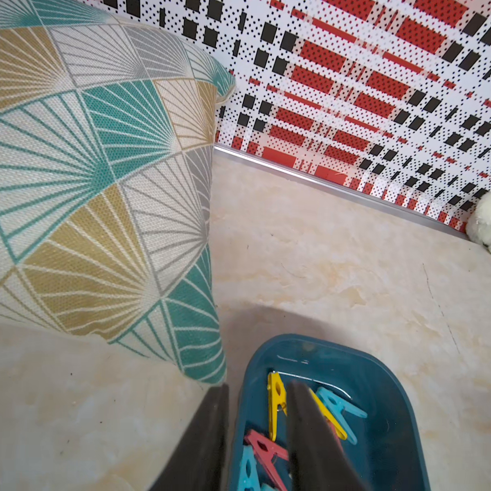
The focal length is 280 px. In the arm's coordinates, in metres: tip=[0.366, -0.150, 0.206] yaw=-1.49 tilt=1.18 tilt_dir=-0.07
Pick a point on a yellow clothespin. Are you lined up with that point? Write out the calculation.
Yellow clothespin: at (277, 394)
Spot straight below the gripper: (180, 449)
Gap right in the picture ≈ 0.088 m
Gap up in the picture ≈ 0.044 m
Picture right, in the arm's axes = (cos(yaw), sin(yaw)) = (cos(-1.49), sin(-1.49)) = (0.081, -0.997)
Picture up, in the arm's axes = (-sin(yaw), cos(yaw)) = (0.997, 0.081)
Move = gap right × picture right + gap up × picture up = 0.088 × (0.081, -0.997) + 0.044 × (0.997, 0.081) = (0.051, -0.084) m
Target = tip + move = (0.366, -0.150) + (0.051, -0.084) = (0.417, -0.234) m
Distance to move = √(0.051² + (-0.084)²) = 0.098 m
Lined up (within 0.02 m)? 0.098 ≥ 0.02, so no
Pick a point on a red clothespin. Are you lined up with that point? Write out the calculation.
Red clothespin: at (269, 451)
Spot straight below the gripper: (180, 449)
Gap right in the picture ≈ 0.076 m
Gap up in the picture ≈ -0.001 m
Picture right, in the arm's axes = (cos(yaw), sin(yaw)) = (cos(-1.49), sin(-1.49)) = (0.081, -0.997)
Picture up, in the arm's axes = (-sin(yaw), cos(yaw)) = (0.997, 0.081)
Move = gap right × picture right + gap up × picture up = 0.076 × (0.081, -0.997) + (-0.001) × (0.997, 0.081) = (0.005, -0.076) m
Target = tip + move = (0.366, -0.150) + (0.005, -0.076) = (0.371, -0.226) m
Distance to move = √(0.005² + (-0.076)²) = 0.076 m
Lined up (within 0.02 m)? 0.076 ≥ 0.02, so no
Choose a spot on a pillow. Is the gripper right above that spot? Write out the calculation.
Pillow: at (37, 111)
Spot straight below the gripper: (180, 449)
Gap right in the picture ≈ -0.135 m
Gap up in the picture ≈ 0.149 m
Picture right, in the arm's axes = (cos(yaw), sin(yaw)) = (cos(-1.49), sin(-1.49)) = (0.081, -0.997)
Picture up, in the arm's axes = (-sin(yaw), cos(yaw)) = (0.997, 0.081)
Move = gap right × picture right + gap up × picture up = -0.135 × (0.081, -0.997) + 0.149 × (0.997, 0.081) = (0.138, 0.147) m
Target = tip + move = (0.366, -0.150) + (0.138, 0.147) = (0.504, -0.003) m
Distance to move = √(0.138² + 0.147²) = 0.202 m
Lined up (within 0.02 m)? 0.202 ≥ 0.02, so no
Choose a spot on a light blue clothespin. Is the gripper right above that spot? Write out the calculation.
Light blue clothespin: at (334, 403)
Spot straight below the gripper: (180, 449)
Gap right in the picture ≈ 0.157 m
Gap up in the picture ≈ 0.040 m
Picture right, in the arm's axes = (cos(yaw), sin(yaw)) = (cos(-1.49), sin(-1.49)) = (0.081, -0.997)
Picture up, in the arm's axes = (-sin(yaw), cos(yaw)) = (0.997, 0.081)
Move = gap right × picture right + gap up × picture up = 0.157 × (0.081, -0.997) + 0.040 × (0.997, 0.081) = (0.053, -0.153) m
Target = tip + move = (0.366, -0.150) + (0.053, -0.153) = (0.419, -0.303) m
Distance to move = √(0.053² + (-0.153)²) = 0.162 m
Lined up (within 0.02 m)? 0.162 ≥ 0.02, so no
